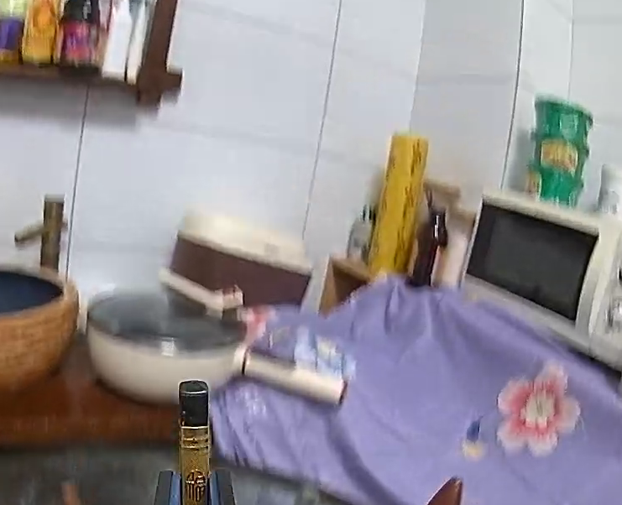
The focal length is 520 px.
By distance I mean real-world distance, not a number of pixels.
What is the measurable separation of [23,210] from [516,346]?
104.6cm

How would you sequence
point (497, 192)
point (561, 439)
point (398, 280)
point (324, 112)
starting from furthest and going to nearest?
point (324, 112), point (398, 280), point (497, 192), point (561, 439)

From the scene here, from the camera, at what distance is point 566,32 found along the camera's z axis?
49.11 inches

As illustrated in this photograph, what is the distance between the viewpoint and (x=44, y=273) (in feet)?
3.004

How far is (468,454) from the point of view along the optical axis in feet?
2.703

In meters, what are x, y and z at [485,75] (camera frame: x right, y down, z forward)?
(0.470, -0.471, 1.248)

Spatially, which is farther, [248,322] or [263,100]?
[263,100]

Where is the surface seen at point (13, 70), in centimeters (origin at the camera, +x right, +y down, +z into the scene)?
(-54.7, -38.5, 84.4)

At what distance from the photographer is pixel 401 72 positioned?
1.435 meters

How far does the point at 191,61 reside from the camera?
1.124m

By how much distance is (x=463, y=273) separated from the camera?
115.6cm

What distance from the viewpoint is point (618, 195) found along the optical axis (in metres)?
1.034

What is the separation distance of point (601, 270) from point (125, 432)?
87.5cm

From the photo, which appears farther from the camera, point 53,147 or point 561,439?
point 53,147

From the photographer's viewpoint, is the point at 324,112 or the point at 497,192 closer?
the point at 497,192

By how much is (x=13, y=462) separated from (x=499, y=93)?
1.290m

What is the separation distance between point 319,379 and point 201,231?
39.7 centimetres

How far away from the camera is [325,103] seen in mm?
1329

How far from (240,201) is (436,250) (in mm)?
481

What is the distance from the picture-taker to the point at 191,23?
43.44 inches

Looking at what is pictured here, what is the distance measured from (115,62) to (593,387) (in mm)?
1073

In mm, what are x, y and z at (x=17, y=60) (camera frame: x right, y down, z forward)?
(-546, -410, 853)

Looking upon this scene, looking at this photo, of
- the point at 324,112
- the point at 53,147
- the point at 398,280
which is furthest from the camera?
the point at 324,112
